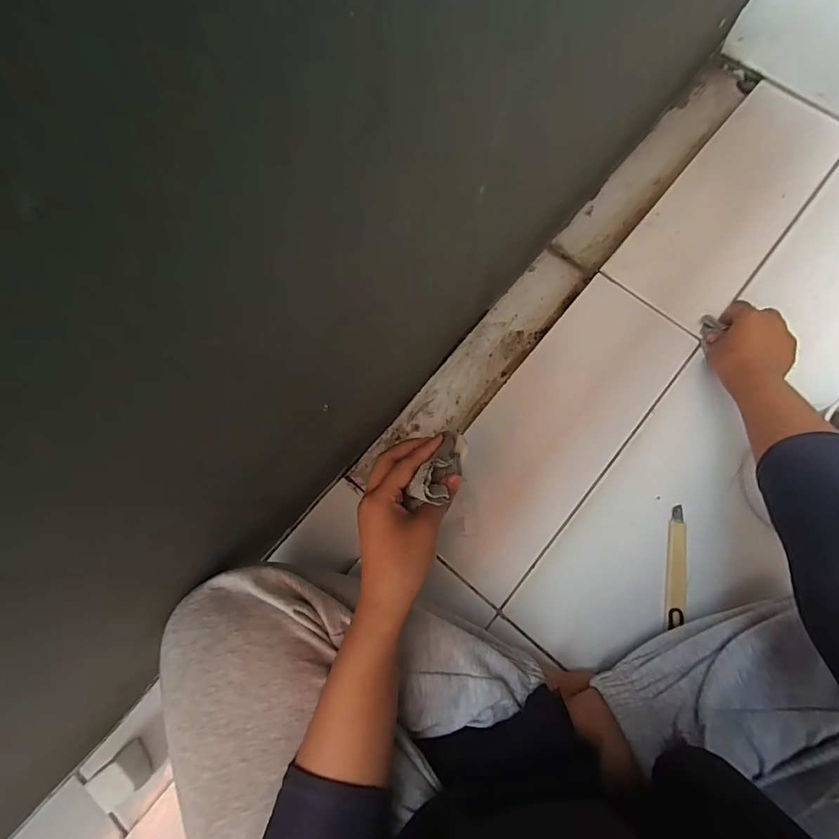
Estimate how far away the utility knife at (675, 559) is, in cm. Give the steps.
Edges: (676, 505), (675, 628)
True size parallel to the image plane ≈ 13.0 cm
Apparent size = sqrt((676 - 675)^2 + (628 - 505)^2) = 123 px
Focal length ≈ 440 px
Distance from the camera = focal length * true size / apparent size = 440 * 13.0 / 123 = 46.5 cm
